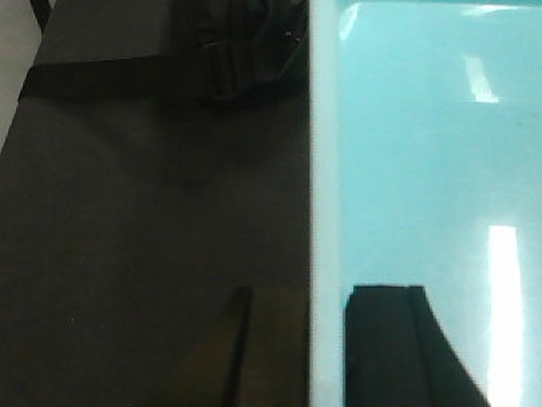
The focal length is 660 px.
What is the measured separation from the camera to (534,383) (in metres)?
0.175

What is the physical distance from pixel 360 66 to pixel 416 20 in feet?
0.088

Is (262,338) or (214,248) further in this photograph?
(214,248)

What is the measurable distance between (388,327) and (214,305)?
0.428 m

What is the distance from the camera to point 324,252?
95mm

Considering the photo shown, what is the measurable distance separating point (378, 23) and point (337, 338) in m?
0.152

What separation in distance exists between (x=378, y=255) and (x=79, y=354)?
0.358m

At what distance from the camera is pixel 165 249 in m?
0.539

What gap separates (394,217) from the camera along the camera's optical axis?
7.59 inches

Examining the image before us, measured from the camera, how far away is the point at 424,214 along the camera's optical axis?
19.3 cm

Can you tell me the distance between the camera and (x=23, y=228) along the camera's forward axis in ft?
1.823

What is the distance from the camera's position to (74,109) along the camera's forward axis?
631 mm

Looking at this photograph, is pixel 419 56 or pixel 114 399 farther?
pixel 114 399

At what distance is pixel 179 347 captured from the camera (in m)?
0.494

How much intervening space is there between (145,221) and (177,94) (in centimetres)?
14.3

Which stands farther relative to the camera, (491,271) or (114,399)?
(114,399)

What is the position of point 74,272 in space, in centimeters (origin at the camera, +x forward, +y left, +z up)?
(52.9, 15.0, -5.2)

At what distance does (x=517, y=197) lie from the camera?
19.4cm

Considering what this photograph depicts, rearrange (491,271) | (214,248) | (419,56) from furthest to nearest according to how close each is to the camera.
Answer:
(214,248)
(419,56)
(491,271)

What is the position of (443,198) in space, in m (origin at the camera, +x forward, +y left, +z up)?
(0.195, -0.051, 0.001)

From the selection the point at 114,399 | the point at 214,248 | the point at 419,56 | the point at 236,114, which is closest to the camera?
the point at 419,56

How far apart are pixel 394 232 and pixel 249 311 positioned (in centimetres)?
10.3

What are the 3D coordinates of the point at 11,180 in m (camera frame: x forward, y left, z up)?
(0.583, 0.220, 0.021)
